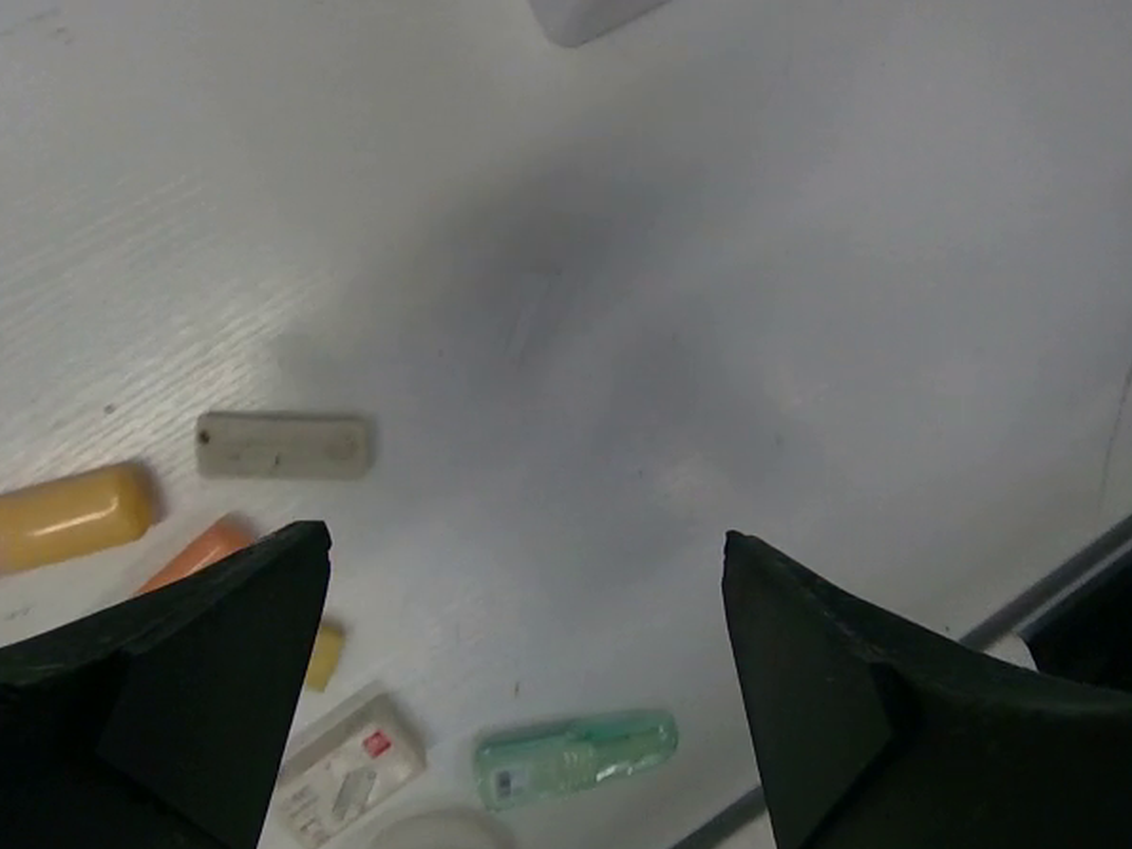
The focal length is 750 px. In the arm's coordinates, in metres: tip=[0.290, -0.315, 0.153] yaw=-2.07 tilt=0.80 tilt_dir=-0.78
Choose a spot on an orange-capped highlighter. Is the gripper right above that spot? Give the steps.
Orange-capped highlighter: at (59, 521)
Where the gripper would land: (441, 465)
Error right in the image ≈ -0.121 m
Error up in the image ≈ -0.012 m
Image right, in the arm's axes = (cos(yaw), sin(yaw)) = (cos(-2.07), sin(-2.07)) = (-0.479, -0.878)
Image up, in the arm's axes = (-sin(yaw), cos(yaw)) = (0.878, -0.479)
Move = error right × image right + error up × image up = -0.121 × (-0.479, -0.878) + (-0.012) × (0.878, -0.479) = (0.047, 0.112) m
Goal = tip + move = (0.290, -0.315) + (0.047, 0.112) = (0.337, -0.203) m
Length of the move = √(0.047² + 0.112²) = 0.121 m
Lined up (within 0.02 m)? 0.121 ≥ 0.02, so no
